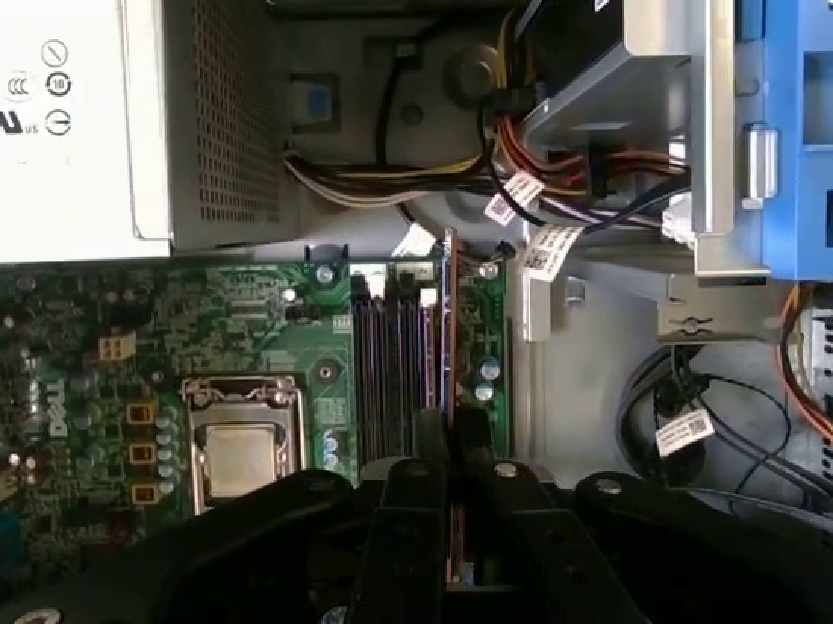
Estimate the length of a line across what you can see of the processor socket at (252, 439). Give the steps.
True size ≈ 5.0 cm
Edges: (192, 446), (305, 434)
Size in the image = √((305 - 192)² + (446 - 434)²) = 114 px
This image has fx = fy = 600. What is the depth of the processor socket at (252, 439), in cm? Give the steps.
Depth = focal length × true size / size in the image = 600 × 5.0 / 114 = 26.3 cm
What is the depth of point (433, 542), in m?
0.088
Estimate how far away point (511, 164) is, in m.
0.235
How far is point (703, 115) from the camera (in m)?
0.114
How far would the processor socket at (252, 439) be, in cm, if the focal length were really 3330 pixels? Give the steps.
Depth = focal length × true size / size in the image = 3330 × 5.0 / 114 = 146.1 cm
